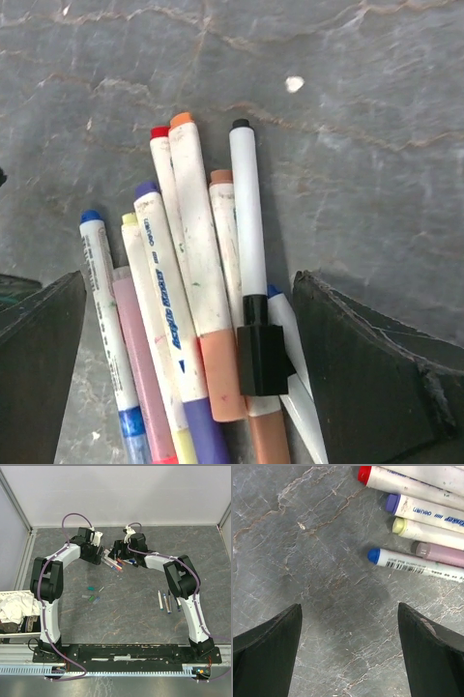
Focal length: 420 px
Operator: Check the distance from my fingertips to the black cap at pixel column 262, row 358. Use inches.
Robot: about 1.4 in
